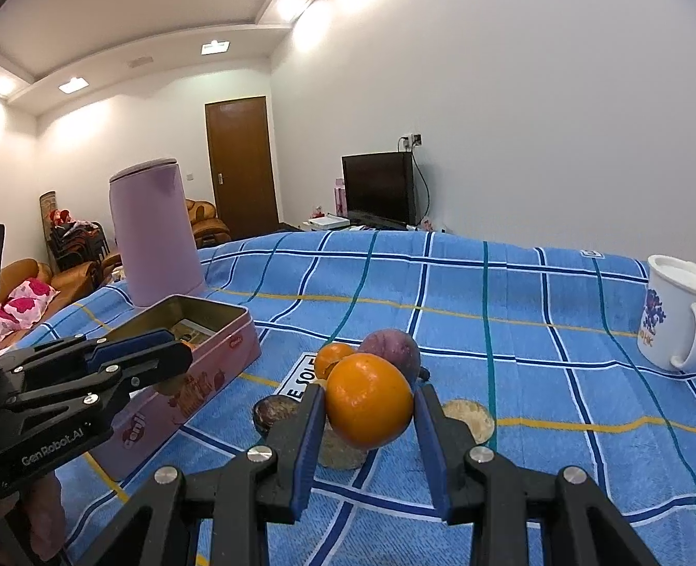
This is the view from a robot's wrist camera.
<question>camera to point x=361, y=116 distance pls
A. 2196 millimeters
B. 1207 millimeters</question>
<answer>A</answer>
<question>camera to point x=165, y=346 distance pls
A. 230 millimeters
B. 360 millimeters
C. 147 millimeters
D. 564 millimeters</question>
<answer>C</answer>
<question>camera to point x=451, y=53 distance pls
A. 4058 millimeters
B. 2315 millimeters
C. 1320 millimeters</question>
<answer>C</answer>
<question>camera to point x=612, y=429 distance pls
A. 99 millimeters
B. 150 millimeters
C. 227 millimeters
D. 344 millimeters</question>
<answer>B</answer>
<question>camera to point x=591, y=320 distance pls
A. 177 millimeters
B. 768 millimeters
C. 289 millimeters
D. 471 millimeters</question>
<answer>C</answer>
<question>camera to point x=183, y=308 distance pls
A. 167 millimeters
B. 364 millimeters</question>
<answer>B</answer>
